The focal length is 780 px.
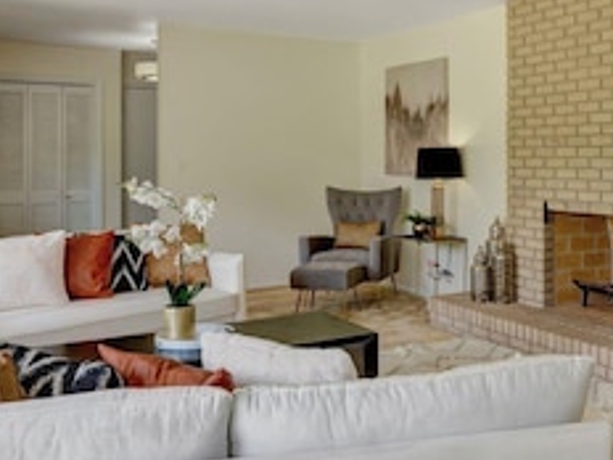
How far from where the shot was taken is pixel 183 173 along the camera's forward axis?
23.7 feet

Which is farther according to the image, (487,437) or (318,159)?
(318,159)

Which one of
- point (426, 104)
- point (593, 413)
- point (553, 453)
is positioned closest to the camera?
point (553, 453)

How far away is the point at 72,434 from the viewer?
1.69 metres

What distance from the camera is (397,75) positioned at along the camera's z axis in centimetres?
702

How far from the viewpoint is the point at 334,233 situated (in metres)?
7.38

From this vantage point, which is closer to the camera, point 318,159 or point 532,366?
point 532,366

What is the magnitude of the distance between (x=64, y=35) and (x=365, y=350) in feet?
18.1

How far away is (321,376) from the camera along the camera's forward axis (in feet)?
6.73

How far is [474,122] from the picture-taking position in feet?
19.7

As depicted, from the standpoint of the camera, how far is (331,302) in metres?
6.77

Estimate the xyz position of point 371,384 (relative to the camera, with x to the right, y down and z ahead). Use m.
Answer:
(0.16, 0.35, 1.81)

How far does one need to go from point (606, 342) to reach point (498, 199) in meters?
1.79

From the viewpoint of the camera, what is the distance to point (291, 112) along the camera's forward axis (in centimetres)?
754

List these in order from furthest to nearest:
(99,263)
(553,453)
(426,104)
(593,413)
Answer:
1. (426,104)
2. (99,263)
3. (593,413)
4. (553,453)

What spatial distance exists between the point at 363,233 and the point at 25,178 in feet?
12.4

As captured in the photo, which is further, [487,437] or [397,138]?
[397,138]

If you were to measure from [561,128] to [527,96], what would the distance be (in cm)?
43

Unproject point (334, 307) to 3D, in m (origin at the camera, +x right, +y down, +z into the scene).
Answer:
(0.27, 0.63, 6.60)

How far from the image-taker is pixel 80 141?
8.83 m

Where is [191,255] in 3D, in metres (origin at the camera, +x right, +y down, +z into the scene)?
(-0.47, 0.10, 3.57)

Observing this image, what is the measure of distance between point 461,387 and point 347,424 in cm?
27

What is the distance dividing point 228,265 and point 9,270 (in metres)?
1.14
